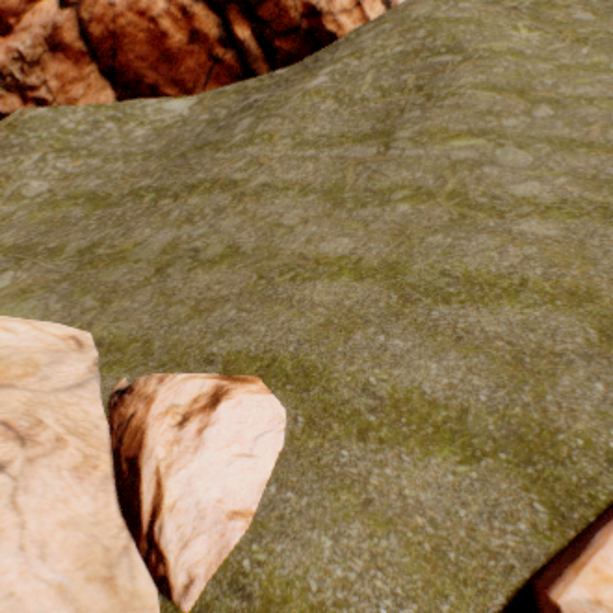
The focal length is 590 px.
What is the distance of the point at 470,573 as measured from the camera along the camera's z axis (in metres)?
5.91

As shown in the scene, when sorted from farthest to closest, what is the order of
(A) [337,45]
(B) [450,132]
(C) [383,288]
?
(A) [337,45] → (B) [450,132] → (C) [383,288]

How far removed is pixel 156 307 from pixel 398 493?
22.7 ft

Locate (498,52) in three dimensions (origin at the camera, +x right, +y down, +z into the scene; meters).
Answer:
(6.33, -8.35, 19.42)

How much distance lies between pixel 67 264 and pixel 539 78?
14.5m

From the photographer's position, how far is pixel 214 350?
10060 mm

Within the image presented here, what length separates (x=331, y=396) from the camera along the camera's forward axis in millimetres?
8205

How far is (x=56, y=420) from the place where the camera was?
8.94 metres

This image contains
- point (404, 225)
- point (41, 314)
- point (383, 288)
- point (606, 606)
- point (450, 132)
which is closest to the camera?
point (606, 606)

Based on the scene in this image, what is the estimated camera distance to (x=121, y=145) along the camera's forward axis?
23.7m

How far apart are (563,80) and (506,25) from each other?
235 inches

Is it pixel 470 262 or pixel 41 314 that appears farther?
pixel 41 314

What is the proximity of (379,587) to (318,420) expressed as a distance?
2406 mm

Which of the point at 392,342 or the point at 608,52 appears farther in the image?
the point at 608,52

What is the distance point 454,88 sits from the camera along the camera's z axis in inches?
701

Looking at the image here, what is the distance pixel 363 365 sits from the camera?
8670mm

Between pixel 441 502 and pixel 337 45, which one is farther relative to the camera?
pixel 337 45

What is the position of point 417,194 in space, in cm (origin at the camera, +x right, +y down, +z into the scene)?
(245, -250, 1313)

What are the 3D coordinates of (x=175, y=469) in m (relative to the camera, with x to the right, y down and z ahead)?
(-1.60, 1.98, 7.28)

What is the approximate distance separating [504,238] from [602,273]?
75.6 inches

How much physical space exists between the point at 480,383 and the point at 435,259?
3.38 metres

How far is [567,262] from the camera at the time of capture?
9.89 m

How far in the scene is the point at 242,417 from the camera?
26.4 ft
